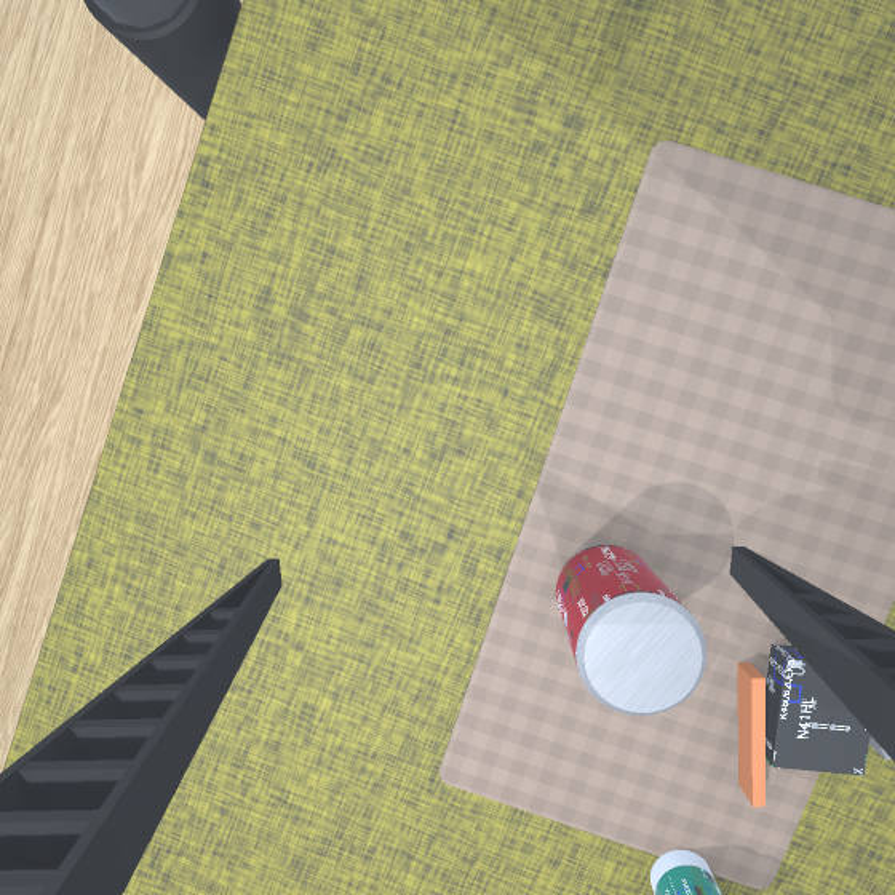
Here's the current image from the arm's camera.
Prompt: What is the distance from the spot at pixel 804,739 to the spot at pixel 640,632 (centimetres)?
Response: 19.9 cm

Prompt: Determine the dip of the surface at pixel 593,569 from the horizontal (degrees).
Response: 90 deg

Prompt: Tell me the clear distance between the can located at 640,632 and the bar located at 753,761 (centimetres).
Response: 7.6 cm

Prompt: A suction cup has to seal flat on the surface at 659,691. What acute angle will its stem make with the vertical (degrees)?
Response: 0 deg

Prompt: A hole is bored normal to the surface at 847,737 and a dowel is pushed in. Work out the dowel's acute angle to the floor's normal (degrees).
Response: 0 deg

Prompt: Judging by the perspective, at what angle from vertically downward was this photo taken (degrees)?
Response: 7 deg

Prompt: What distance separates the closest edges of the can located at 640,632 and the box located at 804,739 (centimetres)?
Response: 9.1 cm

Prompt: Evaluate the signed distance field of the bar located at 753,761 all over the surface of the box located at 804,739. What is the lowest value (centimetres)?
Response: 0.5 cm

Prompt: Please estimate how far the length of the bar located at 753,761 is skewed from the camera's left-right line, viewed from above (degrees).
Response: 87 deg

